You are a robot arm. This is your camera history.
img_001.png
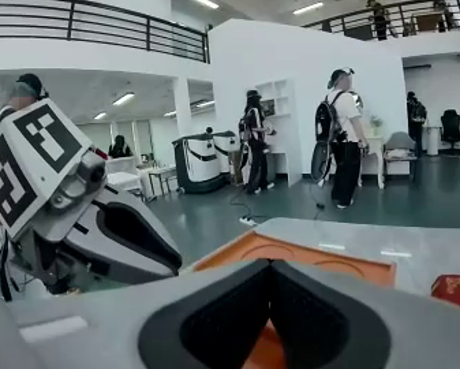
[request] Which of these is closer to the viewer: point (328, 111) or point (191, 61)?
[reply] point (328, 111)
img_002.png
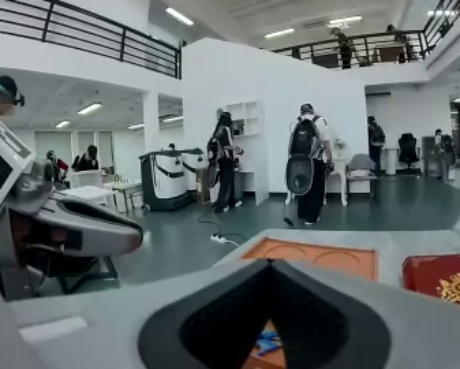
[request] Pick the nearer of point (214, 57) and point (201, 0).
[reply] point (214, 57)
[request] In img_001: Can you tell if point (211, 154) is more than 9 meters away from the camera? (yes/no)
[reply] no
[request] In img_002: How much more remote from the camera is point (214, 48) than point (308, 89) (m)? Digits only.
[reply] 0.72
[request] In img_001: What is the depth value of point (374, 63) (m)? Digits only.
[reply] 2.27
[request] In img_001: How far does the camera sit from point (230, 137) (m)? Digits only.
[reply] 4.09
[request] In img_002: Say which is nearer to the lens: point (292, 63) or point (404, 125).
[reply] point (292, 63)
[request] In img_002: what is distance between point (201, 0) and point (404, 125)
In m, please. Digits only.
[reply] 6.43
